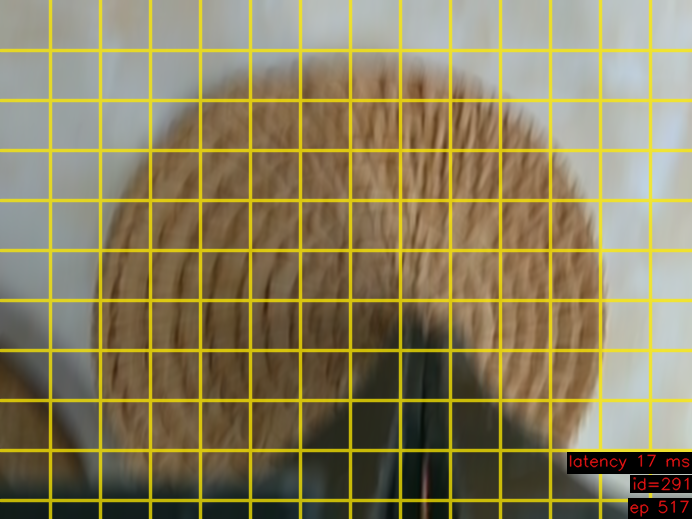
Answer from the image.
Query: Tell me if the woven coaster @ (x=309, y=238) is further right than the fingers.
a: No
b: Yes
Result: a
